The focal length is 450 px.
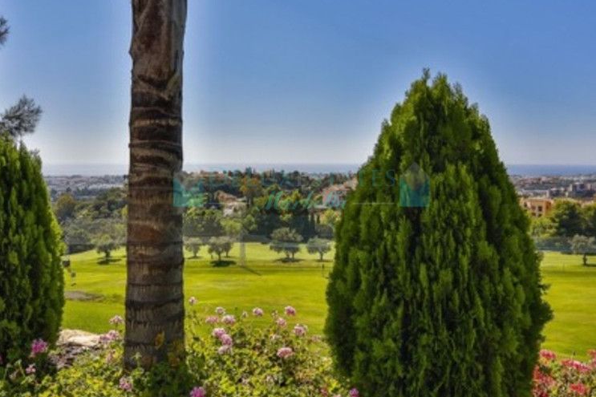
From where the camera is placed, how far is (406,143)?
2124 millimetres

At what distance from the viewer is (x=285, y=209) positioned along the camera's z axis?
6.11 metres

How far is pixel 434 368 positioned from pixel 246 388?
1115 millimetres

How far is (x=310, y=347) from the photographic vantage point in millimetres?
3290

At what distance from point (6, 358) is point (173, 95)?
211 centimetres

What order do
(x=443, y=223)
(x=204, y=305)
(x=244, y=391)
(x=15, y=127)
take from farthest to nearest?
(x=15, y=127), (x=204, y=305), (x=244, y=391), (x=443, y=223)

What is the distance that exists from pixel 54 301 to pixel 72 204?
4.75m

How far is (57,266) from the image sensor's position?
3297mm

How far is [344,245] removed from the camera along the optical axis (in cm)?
223

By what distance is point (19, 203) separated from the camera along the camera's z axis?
3.24 meters

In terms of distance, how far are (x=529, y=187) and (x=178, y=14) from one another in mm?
4686

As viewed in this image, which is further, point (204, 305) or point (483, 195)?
point (204, 305)

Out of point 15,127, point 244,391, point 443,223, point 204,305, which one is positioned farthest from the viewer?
point 15,127

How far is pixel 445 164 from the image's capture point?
6.76 feet

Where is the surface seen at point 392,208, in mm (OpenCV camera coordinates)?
(432, 46, 2056)

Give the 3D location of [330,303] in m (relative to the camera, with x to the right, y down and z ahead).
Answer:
(0.16, 0.52, 2.26)

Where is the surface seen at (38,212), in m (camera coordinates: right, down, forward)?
(-1.89, 0.10, 3.32)

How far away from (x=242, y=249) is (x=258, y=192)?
246 centimetres

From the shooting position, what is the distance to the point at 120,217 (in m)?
7.45

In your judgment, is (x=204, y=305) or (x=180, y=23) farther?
(x=204, y=305)

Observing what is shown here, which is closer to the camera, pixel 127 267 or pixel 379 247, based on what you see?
pixel 379 247

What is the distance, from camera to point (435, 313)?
6.38 feet

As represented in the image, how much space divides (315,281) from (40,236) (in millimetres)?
5537
